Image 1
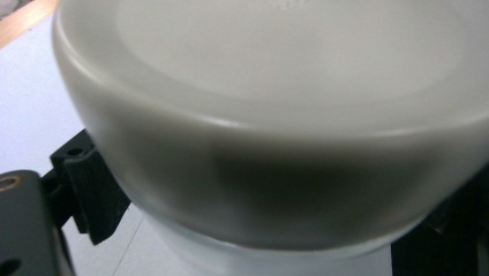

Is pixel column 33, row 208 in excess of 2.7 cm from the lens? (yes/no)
yes

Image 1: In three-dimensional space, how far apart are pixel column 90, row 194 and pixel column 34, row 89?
31.6 cm

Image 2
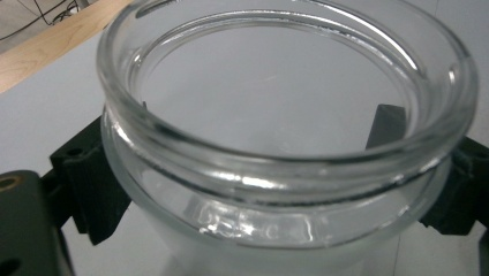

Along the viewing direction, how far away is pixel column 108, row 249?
13.0 cm

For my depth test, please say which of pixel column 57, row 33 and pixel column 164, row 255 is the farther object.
pixel column 57, row 33

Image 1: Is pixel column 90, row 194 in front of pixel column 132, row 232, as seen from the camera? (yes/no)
yes

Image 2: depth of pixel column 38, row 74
22.8 cm

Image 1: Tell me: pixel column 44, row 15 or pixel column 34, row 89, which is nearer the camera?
pixel column 34, row 89

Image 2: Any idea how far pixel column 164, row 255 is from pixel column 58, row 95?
16.9 cm

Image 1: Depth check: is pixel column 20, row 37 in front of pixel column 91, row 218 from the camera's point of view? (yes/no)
no

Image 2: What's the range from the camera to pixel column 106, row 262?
12.6 cm

